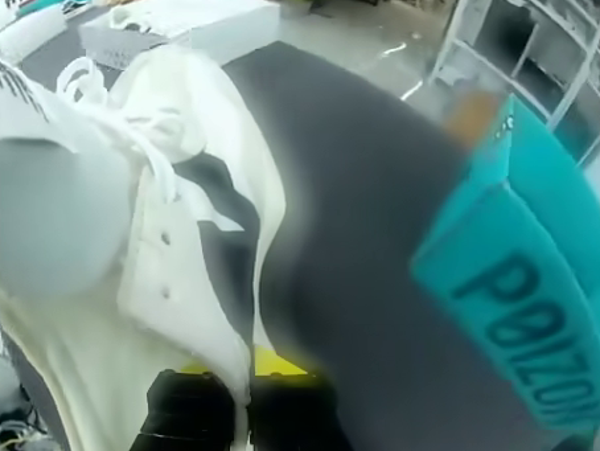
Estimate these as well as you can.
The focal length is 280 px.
[request] The spot at (320, 53) or the spot at (409, 369): which one is nearer the camera?
[reply] The spot at (409, 369)
[request] Between the spot at (475, 345) and the spot at (426, 427), which is nearer the lens?
[reply] The spot at (426, 427)
[request] Which sits closer to the camera, the spot at (402, 233) or the spot at (427, 410), in this frame?
[reply] The spot at (427, 410)
[request] depth of the spot at (336, 336)
Answer in mm.
[reply] 244 millimeters
